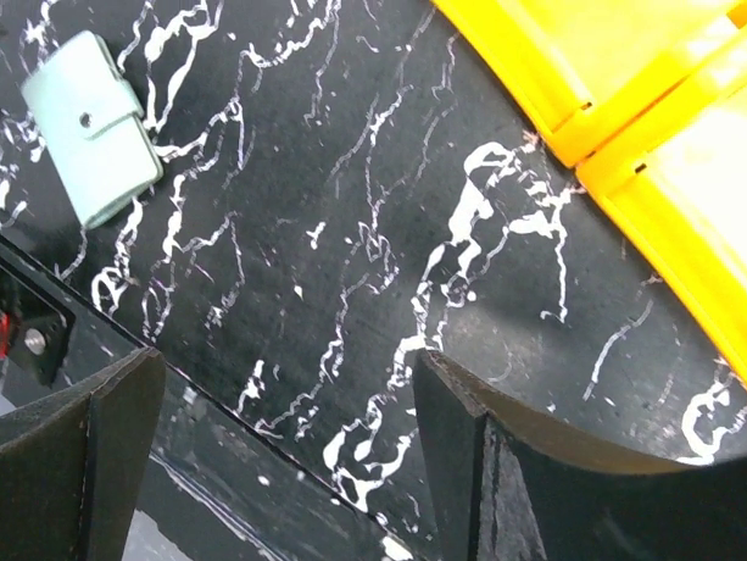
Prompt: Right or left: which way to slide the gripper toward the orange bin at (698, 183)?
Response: right

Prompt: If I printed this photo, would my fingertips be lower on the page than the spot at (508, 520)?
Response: no

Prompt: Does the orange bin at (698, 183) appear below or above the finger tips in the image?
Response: above

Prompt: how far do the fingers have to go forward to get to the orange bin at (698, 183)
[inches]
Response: 3.5

